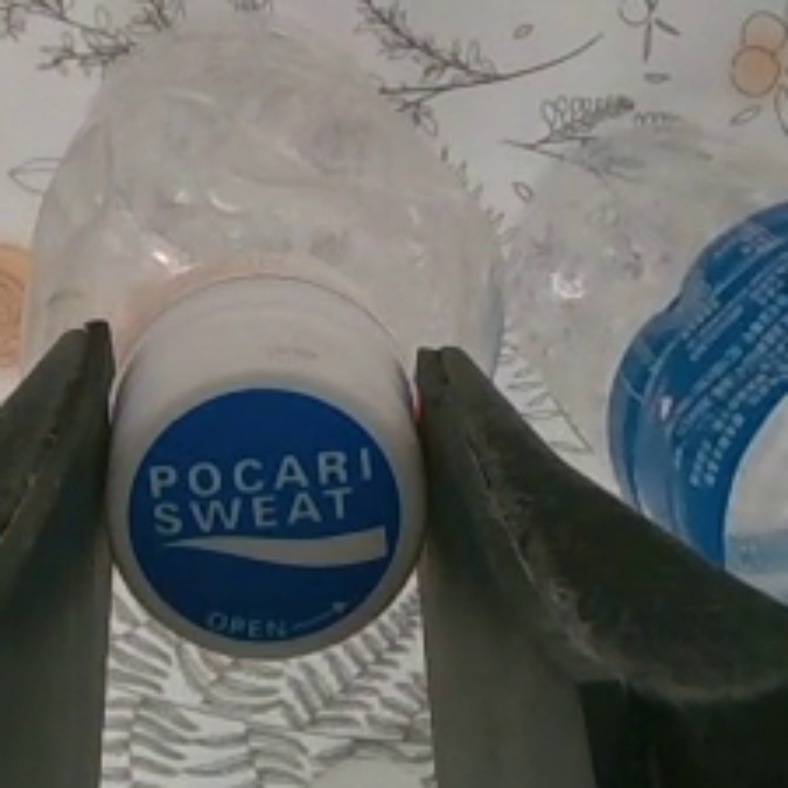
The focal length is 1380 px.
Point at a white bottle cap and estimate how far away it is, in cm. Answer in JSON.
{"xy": [264, 495], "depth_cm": 12.6}
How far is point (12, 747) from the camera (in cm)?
8.5
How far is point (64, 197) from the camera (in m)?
0.280
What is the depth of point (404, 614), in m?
0.309
